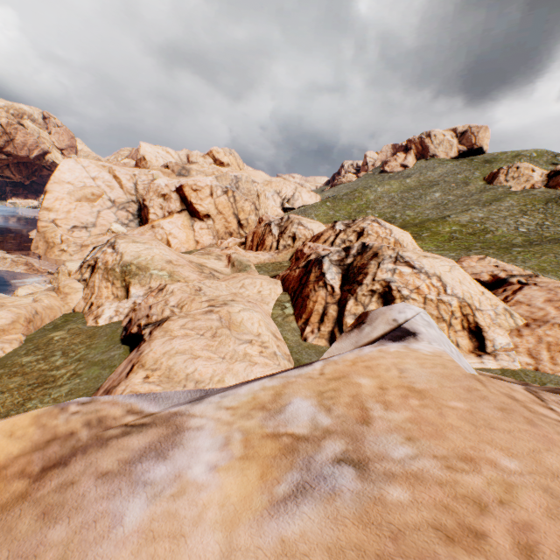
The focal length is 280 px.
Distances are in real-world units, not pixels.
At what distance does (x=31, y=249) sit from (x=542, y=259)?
79456 millimetres

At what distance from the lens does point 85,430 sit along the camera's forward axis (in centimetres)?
322

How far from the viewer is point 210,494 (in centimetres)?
231

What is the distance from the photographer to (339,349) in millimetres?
6613

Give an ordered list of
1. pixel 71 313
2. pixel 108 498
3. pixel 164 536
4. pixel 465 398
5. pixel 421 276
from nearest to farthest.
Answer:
pixel 164 536 < pixel 108 498 < pixel 465 398 < pixel 421 276 < pixel 71 313

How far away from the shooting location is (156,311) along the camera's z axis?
16438 millimetres

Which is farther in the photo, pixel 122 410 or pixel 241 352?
pixel 241 352

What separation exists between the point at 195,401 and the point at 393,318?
5.13 m

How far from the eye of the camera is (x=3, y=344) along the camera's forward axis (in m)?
18.8

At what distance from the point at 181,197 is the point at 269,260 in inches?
1303

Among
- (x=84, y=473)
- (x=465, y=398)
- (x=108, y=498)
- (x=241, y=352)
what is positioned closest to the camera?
(x=108, y=498)

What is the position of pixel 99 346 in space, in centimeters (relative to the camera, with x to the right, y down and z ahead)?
(-1189, 435, 1842)

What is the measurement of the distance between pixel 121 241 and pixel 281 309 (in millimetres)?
17815

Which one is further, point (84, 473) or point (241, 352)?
point (241, 352)

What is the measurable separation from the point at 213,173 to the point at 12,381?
228ft

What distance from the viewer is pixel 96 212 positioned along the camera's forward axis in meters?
61.1

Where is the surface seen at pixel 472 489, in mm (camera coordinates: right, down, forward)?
(1501, 1630, 2178)

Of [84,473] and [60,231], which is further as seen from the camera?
[60,231]

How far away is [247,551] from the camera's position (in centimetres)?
189

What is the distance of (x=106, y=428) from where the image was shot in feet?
10.8

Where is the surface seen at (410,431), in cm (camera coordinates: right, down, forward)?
(133, 154, 284)

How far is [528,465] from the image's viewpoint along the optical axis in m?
2.34

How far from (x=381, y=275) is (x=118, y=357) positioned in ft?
56.0
